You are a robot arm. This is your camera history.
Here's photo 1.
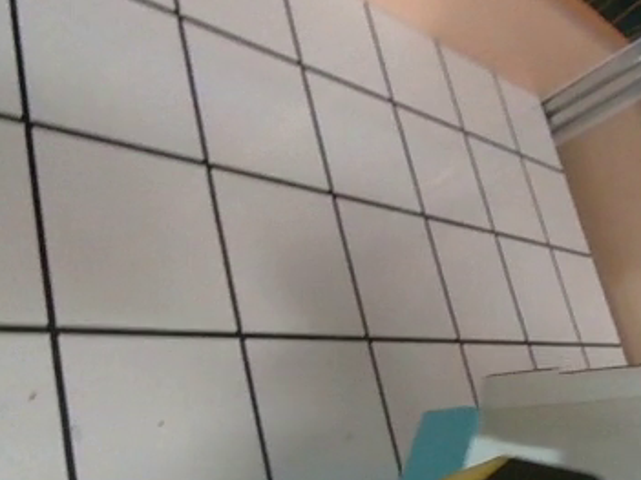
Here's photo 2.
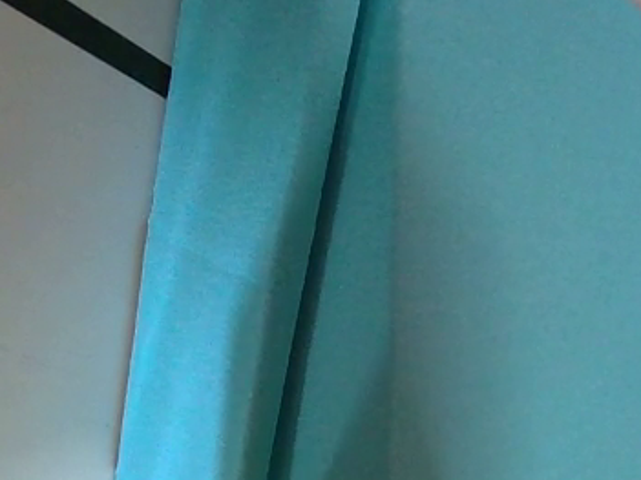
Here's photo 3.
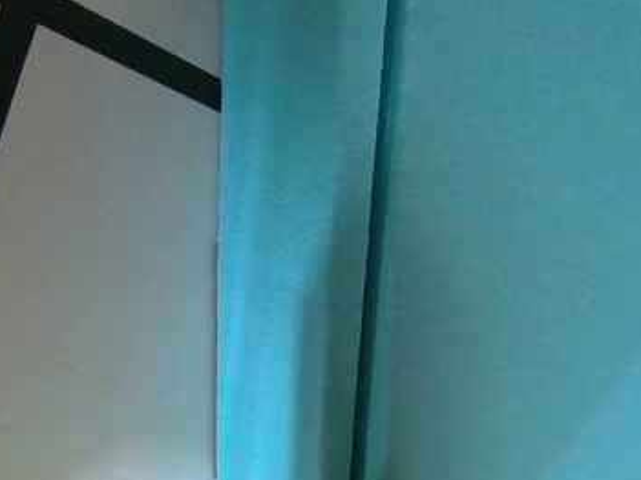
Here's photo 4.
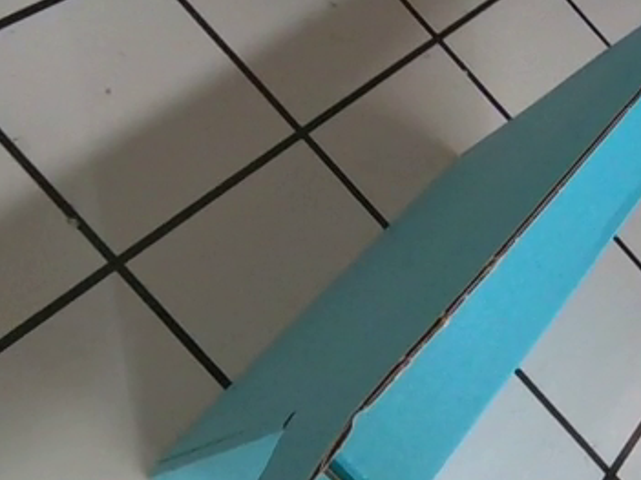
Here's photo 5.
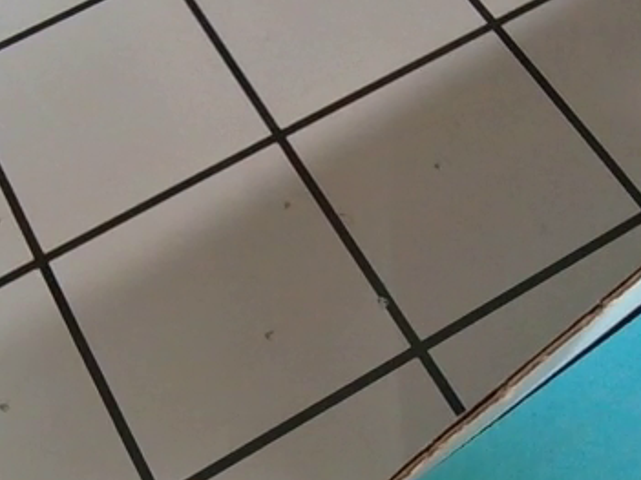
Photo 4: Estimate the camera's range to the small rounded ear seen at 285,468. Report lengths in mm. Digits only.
120

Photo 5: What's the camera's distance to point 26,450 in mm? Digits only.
240

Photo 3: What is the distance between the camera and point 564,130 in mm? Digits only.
117

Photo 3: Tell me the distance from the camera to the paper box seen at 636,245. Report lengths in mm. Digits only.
129

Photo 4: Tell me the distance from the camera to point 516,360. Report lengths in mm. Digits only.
149

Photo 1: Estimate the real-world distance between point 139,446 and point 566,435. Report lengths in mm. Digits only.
210

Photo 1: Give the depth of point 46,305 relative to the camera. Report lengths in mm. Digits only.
308

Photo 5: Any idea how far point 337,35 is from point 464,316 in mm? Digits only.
130

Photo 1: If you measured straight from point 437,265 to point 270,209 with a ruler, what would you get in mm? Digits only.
159

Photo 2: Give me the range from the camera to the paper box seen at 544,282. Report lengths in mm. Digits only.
122

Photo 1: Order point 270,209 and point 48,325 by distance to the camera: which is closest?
point 48,325

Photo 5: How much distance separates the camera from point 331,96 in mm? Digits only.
291

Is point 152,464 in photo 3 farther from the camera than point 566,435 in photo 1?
No.

